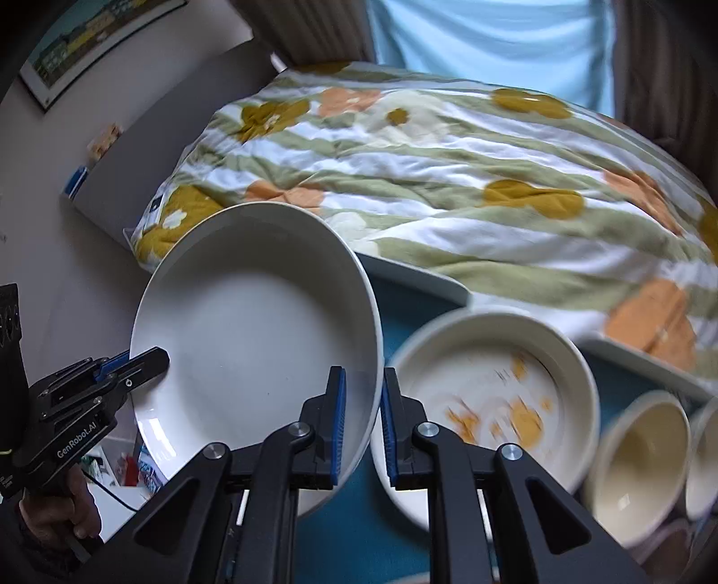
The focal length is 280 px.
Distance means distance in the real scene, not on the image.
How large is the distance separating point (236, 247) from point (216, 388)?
0.289 feet

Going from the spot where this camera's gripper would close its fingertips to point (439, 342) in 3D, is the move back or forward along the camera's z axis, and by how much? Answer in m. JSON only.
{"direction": "forward", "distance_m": 0.076}

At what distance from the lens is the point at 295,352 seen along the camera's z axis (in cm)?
13.8

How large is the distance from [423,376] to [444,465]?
15.1 centimetres

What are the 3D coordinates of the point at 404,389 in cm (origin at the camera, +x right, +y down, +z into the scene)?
(3.5, 6.4, 20.4)

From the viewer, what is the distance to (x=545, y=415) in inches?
6.64

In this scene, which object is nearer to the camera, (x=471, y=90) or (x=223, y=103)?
(x=471, y=90)

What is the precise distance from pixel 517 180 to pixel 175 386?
0.663 meters

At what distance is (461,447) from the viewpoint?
0.067 meters

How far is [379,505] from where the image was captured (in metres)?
0.182

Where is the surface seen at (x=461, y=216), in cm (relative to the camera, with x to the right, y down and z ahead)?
(17.8, -15.8, 44.3)

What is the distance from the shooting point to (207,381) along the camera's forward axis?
5.99 inches

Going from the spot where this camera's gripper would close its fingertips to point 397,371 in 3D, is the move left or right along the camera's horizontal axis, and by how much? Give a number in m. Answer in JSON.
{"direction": "right", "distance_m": 0.027}

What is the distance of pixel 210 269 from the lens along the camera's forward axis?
0.159m

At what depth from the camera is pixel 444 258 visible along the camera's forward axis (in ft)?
1.440

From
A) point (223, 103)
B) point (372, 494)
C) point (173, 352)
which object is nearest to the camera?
point (173, 352)

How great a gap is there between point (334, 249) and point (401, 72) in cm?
121.1

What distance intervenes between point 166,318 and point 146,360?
0.035 m

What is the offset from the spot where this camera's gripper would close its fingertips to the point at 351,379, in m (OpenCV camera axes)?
(-0.005, -0.003, -0.006)

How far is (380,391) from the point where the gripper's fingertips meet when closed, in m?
0.029

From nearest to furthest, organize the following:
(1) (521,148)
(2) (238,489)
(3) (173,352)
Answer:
(2) (238,489) → (3) (173,352) → (1) (521,148)

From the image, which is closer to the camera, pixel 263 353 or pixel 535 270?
pixel 263 353

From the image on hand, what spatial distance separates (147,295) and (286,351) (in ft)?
0.384

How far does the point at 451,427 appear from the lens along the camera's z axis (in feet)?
0.625

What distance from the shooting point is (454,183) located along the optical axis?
0.522m

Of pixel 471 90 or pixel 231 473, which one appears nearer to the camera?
pixel 231 473

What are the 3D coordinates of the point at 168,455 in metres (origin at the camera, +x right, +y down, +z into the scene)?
(-0.125, 0.097, 0.127)
